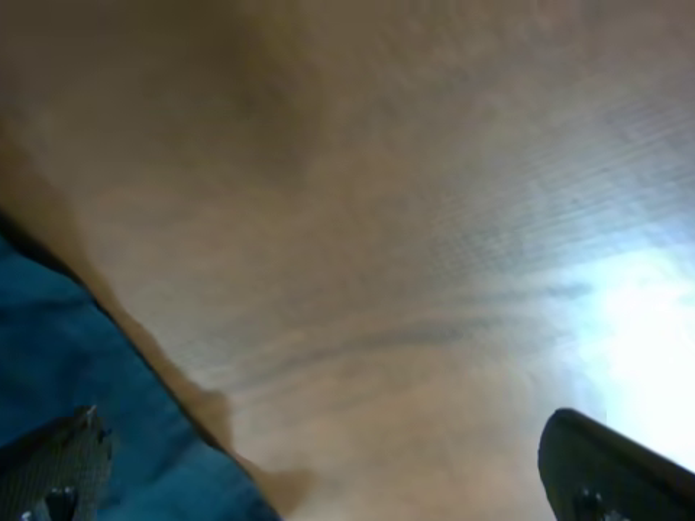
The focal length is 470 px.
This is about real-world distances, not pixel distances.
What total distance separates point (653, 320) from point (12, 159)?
0.814ft

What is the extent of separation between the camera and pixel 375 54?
14.9 centimetres

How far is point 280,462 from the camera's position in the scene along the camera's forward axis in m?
0.220

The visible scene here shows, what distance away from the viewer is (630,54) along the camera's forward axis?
0.482 ft

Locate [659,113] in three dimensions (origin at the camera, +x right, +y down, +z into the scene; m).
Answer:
(0.099, -0.047, 0.153)

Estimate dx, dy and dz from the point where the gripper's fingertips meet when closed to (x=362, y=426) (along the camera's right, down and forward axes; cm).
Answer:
(1.1, 3.9, 11.4)

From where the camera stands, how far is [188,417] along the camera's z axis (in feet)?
0.693

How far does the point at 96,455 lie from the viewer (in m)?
0.089

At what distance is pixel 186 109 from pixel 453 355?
0.138m

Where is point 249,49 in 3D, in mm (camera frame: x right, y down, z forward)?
(-32, -68, 150)

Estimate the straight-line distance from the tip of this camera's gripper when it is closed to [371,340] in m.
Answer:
0.098

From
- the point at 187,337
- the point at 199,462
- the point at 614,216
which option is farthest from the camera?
the point at 199,462

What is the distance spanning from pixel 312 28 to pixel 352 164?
0.045 meters

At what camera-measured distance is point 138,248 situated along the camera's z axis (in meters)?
0.179

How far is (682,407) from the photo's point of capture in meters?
0.198

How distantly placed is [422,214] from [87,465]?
125mm

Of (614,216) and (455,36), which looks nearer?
(455,36)

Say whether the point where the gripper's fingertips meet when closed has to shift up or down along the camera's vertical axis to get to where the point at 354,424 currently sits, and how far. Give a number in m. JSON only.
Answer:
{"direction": "down", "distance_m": 0.038}

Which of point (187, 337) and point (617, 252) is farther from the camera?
point (187, 337)

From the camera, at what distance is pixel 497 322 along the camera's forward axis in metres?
0.186

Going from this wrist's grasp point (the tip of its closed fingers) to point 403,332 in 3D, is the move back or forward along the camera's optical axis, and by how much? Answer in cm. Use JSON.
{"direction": "forward", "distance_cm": 9.4}

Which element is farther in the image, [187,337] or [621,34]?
[187,337]

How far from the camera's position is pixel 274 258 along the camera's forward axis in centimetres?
17.9

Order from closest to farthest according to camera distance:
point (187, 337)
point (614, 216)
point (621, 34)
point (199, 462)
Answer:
point (621, 34) → point (614, 216) → point (187, 337) → point (199, 462)

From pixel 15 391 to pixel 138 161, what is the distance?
12.4 cm

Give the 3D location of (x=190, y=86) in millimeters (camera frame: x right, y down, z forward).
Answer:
(-53, -59, 155)

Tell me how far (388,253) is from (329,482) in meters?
0.121
